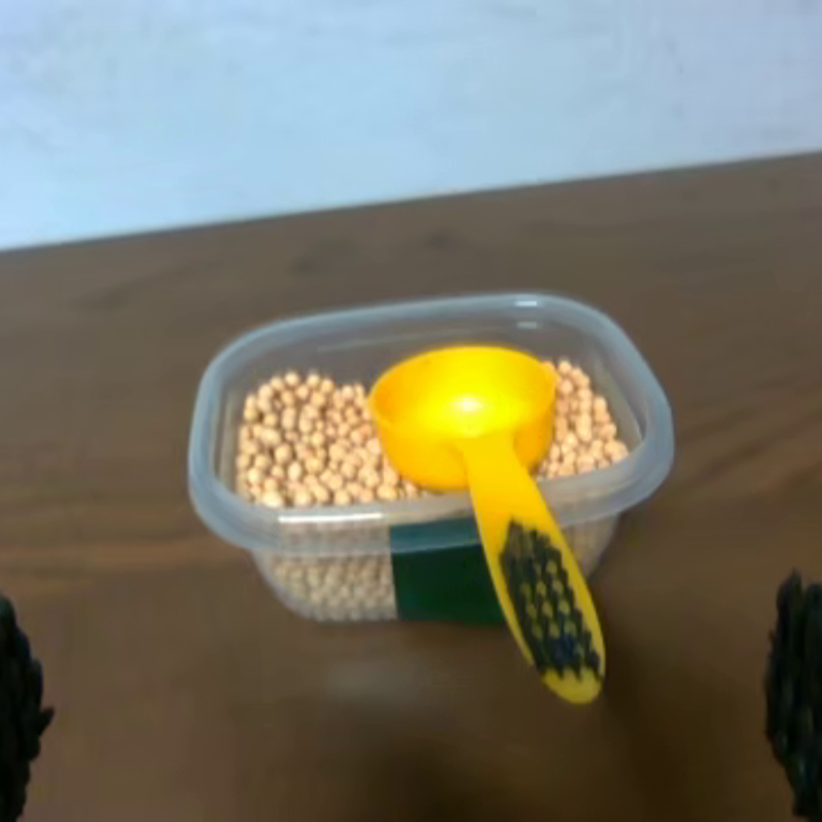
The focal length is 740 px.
(1) How far off are the gripper fingertips from the small yellow plastic scoop?
1: 0.604 metres 2: 1.080 metres 3: 0.189 metres 4: 0.338 metres
Solution: 3
